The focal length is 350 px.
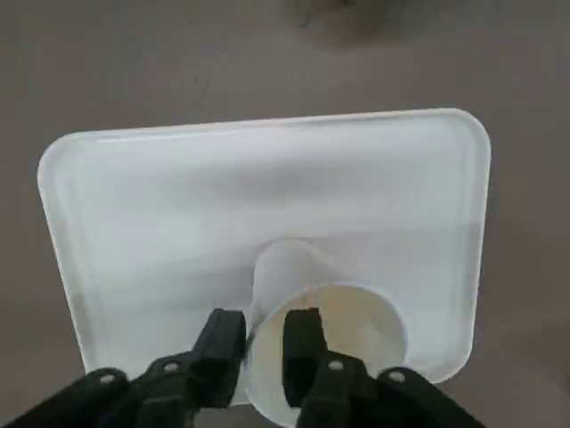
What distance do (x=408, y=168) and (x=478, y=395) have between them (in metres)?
0.217

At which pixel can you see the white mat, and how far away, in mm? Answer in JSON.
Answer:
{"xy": [161, 224], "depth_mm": 244}

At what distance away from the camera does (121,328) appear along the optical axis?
0.262m

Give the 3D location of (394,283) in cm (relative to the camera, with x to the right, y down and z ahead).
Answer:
(8.3, 5.1, 26.7)

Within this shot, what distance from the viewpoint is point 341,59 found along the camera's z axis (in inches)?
8.91

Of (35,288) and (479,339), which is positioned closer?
(35,288)

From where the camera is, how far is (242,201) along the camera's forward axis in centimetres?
24.3

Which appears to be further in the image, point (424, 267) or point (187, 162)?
point (424, 267)

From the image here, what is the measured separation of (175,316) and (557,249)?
304mm

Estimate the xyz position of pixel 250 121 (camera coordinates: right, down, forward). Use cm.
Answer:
(-2.5, -6.4, 23.1)

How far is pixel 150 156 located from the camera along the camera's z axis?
0.231 m

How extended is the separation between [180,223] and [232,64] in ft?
0.370

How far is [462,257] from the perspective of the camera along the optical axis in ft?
0.867

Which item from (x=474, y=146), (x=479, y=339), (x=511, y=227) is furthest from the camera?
(x=479, y=339)

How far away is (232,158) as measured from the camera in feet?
0.771

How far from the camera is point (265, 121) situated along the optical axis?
0.231 metres

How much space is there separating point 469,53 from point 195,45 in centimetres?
18.2

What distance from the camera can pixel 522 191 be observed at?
0.843ft
